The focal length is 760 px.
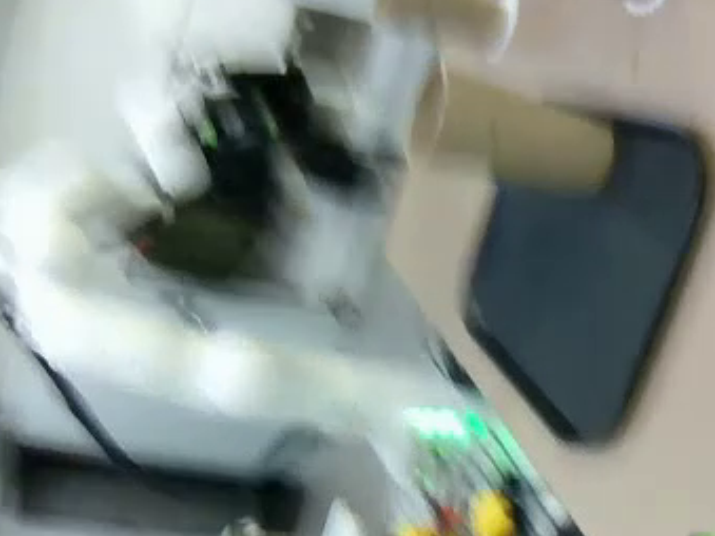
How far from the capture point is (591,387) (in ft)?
1.843

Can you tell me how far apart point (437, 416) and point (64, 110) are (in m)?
3.637

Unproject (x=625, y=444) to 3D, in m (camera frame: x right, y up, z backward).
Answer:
(0.188, -0.123, -0.506)

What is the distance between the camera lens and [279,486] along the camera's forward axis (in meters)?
5.141

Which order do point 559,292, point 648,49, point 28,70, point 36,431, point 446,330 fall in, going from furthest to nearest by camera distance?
point 36,431 > point 28,70 > point 446,330 > point 559,292 > point 648,49

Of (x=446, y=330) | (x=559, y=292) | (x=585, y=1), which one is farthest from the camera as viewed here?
(x=446, y=330)

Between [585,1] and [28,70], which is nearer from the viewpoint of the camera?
[585,1]

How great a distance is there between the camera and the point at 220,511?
5071 millimetres

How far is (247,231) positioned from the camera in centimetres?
424.0

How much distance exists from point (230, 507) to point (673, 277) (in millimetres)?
5003

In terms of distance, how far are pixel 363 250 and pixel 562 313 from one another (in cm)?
403.6

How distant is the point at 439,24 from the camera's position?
905 mm

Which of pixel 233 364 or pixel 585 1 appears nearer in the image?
pixel 585 1

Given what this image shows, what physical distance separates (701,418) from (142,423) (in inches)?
172.44

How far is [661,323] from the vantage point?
498 millimetres

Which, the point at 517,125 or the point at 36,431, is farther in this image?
the point at 36,431

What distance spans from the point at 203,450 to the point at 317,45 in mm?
2501

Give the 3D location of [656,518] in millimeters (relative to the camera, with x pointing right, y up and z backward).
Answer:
(193, -161, -452)

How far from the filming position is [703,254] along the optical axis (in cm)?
47.2

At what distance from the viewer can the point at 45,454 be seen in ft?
15.551

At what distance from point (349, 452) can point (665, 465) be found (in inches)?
147.36

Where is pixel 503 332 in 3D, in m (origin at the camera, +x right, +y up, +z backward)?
(0.141, -0.062, -0.733)

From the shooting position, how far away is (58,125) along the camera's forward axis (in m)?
4.067
